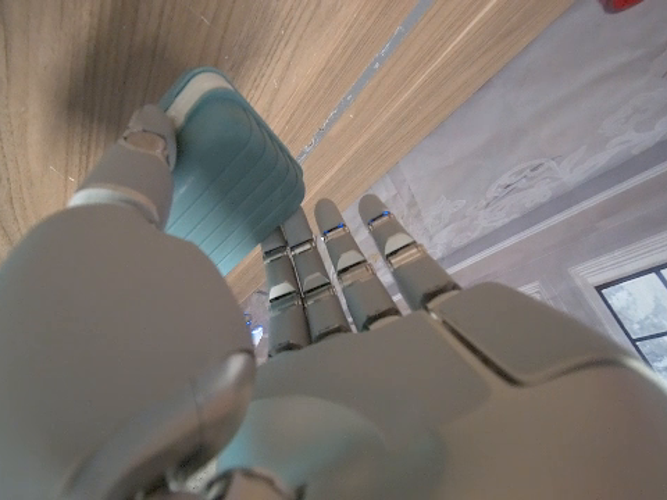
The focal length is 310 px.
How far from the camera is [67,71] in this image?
6.31 inches

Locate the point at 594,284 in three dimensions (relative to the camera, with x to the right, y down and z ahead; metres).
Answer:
(0.331, 0.042, 0.453)

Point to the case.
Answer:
(234, 175)

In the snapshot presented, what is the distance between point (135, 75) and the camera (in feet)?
0.61

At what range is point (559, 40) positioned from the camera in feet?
1.49

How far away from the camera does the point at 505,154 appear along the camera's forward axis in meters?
0.50

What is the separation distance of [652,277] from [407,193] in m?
0.32

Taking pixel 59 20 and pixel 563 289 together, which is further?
pixel 563 289

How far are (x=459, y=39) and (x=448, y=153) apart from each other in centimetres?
19.8

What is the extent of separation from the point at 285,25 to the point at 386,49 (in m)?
0.12

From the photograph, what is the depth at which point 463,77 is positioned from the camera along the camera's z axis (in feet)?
1.46

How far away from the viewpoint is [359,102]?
35.9cm

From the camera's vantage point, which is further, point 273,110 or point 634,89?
point 634,89

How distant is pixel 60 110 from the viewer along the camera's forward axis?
17.4cm

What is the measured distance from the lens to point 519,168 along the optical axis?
48.8 centimetres

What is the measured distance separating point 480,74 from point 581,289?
0.30 m

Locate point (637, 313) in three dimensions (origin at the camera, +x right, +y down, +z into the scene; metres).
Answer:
(0.363, 0.072, 0.434)

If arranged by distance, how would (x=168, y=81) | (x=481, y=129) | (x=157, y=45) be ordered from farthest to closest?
(x=481, y=129) > (x=168, y=81) > (x=157, y=45)
